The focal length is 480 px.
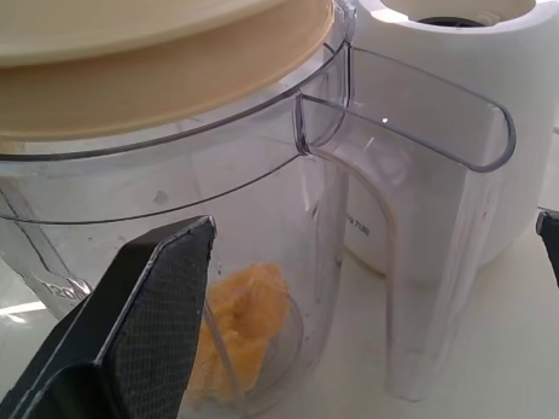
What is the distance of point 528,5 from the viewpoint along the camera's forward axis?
0.732 feet

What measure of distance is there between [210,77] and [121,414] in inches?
2.57

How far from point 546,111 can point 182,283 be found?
8.93 inches

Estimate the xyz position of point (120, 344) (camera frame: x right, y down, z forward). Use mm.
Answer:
(-20, 17, 62)

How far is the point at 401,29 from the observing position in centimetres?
20.5

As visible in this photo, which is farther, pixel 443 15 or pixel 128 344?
pixel 443 15

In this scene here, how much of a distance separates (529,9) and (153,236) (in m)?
0.225

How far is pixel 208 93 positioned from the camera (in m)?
0.101

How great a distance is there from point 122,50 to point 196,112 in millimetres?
21

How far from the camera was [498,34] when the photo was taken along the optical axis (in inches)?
7.85

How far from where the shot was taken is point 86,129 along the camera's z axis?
97 millimetres

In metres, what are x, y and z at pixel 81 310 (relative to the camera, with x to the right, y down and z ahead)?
(-0.026, 0.014, 0.066)

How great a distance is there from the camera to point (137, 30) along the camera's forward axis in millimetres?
85

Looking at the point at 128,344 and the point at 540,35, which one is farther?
the point at 540,35

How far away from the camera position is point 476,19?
24.5cm

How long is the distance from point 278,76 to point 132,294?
64 mm

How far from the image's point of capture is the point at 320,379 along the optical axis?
23.6 cm

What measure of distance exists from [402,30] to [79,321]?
187mm

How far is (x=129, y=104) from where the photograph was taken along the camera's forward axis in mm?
97

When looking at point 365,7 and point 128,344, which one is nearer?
point 128,344

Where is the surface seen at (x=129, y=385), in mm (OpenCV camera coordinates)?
(-19, 23, 64)
